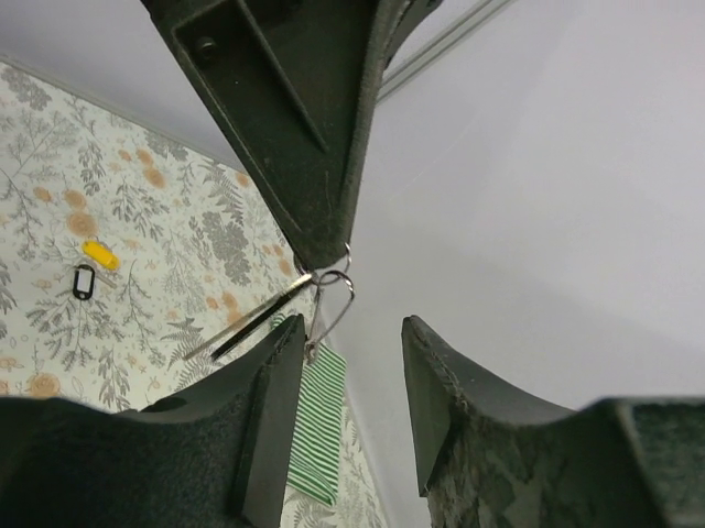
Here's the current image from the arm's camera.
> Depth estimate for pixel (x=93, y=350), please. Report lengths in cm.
49.0 cm
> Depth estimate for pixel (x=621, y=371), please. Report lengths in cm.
63.7 cm
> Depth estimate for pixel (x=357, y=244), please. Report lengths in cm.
92.6 cm
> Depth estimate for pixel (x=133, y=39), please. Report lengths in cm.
68.5 cm
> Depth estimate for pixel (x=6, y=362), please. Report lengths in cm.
41.6 cm
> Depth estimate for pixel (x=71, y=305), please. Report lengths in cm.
49.4 cm
